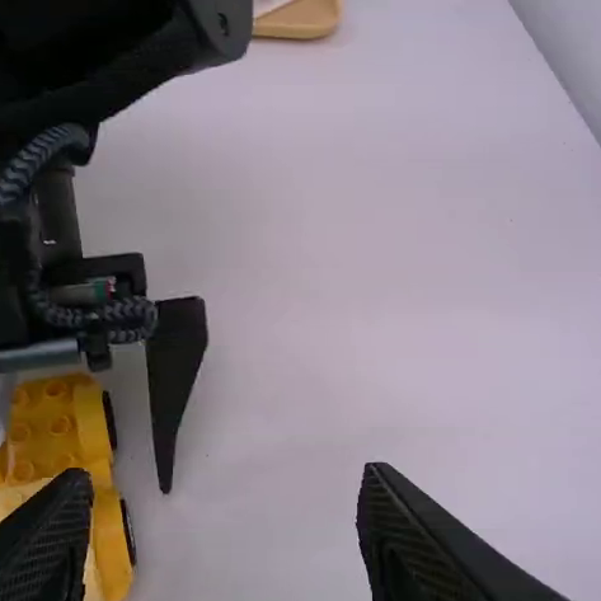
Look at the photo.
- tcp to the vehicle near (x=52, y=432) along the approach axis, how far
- Estimated 9.2 cm.
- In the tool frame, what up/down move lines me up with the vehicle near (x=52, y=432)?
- Shift 6.2 cm down.
